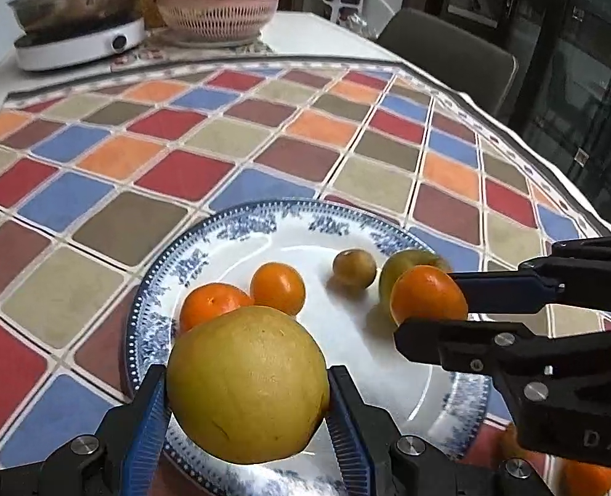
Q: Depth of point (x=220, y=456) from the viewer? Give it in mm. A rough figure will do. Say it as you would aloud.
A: Eighty-nine millimetres
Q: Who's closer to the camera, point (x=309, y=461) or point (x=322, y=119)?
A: Point (x=309, y=461)
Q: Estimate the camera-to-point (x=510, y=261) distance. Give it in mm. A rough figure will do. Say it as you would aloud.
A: Three hundred six millimetres
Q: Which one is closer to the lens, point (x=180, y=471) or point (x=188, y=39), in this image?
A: Point (x=180, y=471)
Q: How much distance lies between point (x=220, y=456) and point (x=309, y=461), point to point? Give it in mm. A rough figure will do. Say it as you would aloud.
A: Eighty-eight millimetres
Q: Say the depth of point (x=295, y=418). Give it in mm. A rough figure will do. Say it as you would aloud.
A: Eighty-seven millimetres
